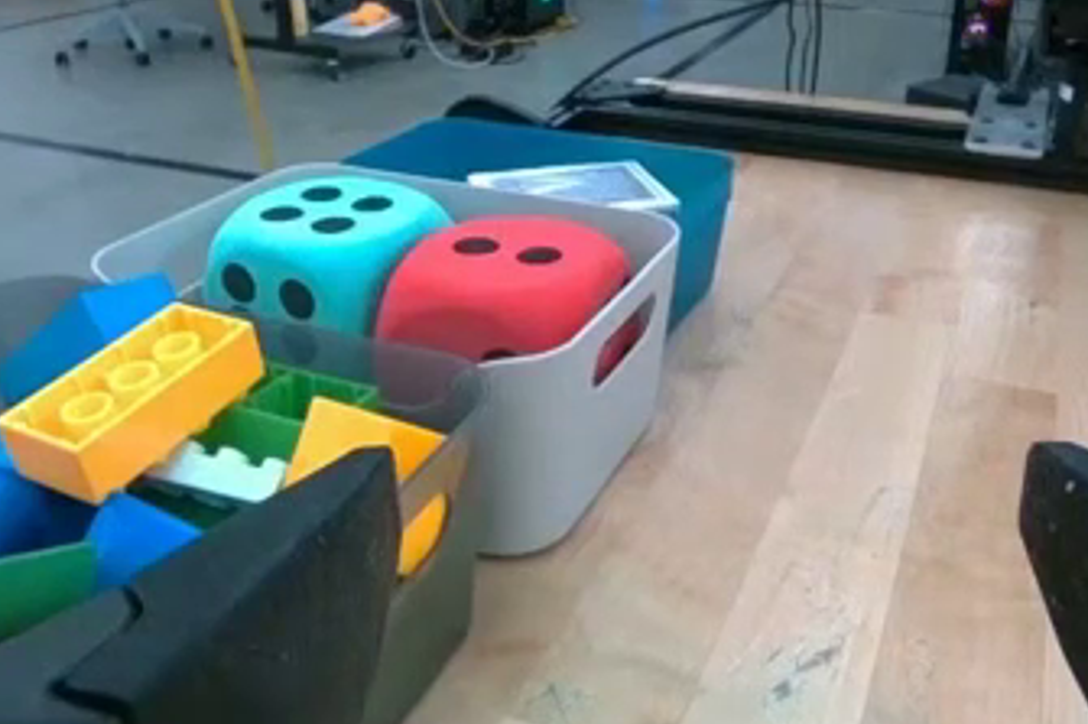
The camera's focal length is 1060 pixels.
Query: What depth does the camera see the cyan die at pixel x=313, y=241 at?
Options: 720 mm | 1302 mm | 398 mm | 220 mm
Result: 398 mm
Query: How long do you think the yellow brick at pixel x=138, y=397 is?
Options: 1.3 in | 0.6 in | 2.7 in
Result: 2.7 in
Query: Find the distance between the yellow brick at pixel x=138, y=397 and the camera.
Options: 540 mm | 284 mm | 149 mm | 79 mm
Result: 284 mm
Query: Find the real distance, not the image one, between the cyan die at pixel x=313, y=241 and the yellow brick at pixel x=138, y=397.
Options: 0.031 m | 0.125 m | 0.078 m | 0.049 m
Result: 0.125 m
